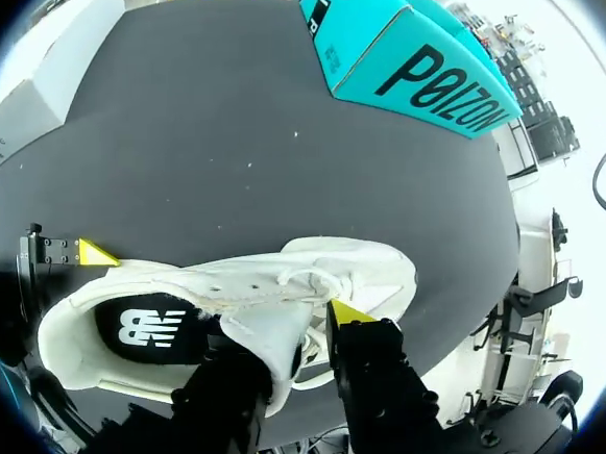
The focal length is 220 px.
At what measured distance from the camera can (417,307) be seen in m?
0.245

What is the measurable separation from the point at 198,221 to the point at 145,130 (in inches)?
4.53

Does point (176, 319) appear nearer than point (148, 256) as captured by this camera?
Yes

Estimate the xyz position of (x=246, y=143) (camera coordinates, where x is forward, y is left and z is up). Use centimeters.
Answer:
(19.9, 5.5, 8.1)

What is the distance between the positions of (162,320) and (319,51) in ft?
1.173

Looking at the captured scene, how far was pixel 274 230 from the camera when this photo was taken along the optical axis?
0.198 m

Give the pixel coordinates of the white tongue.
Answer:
(269,341)

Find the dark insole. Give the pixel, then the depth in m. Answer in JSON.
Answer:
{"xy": [144, 325], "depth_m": 0.116}

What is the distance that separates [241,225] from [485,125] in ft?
1.620

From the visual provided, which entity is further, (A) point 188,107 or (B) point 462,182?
(B) point 462,182

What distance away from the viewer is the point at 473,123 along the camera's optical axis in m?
0.300

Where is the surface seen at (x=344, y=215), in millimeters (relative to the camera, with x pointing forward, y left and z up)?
(224, -43, 12)

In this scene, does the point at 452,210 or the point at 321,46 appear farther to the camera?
the point at 452,210

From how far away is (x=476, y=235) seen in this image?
0.317 meters

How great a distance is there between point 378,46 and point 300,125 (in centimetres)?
12.3

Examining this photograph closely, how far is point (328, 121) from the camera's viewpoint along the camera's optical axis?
235 millimetres

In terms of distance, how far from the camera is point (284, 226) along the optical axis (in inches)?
7.93

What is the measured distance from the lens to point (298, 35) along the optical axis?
24.7 cm

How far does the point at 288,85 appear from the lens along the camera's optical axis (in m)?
0.225
